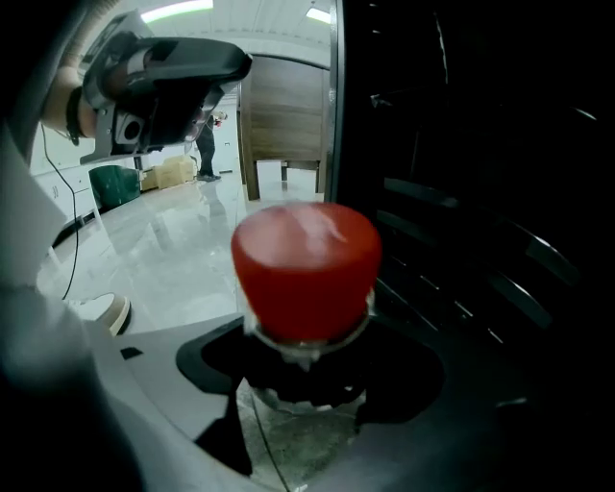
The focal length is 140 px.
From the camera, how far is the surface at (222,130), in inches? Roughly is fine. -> Approx. 152 inches
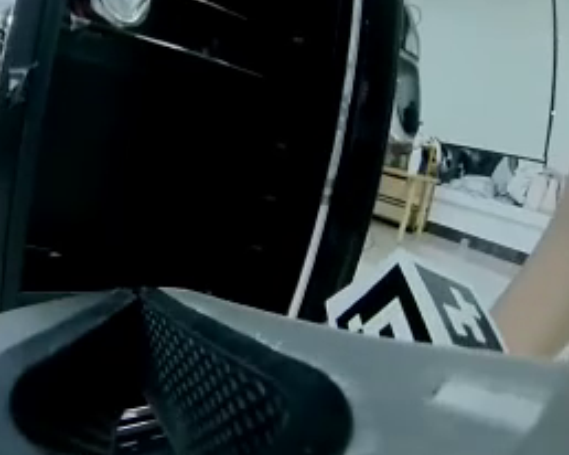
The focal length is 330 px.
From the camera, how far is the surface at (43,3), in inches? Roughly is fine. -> Approx. 6 inches
